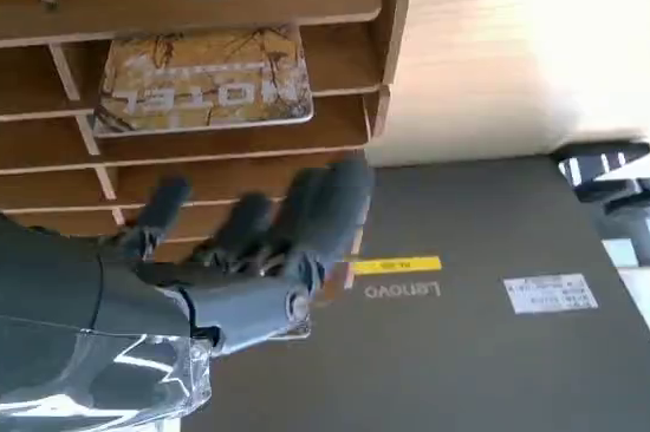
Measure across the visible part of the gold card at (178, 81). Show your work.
Physical size: about 5.4 cm
Edges: (101, 88), (306, 71)
Apparent size = sqrt((306 - 101)^2 + (88 - 71)^2) = 206 px
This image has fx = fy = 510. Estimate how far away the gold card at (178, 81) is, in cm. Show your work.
Depth = focal length * physical size / apparent size = 510 * 5.4 / 206 = 13.4 cm
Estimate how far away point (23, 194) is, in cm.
20.6
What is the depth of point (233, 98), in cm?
13.0
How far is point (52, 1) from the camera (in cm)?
15.1
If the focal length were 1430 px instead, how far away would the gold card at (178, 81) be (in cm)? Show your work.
Depth = focal length * physical size / apparent size = 1430 * 5.4 / 206 = 37.5 cm
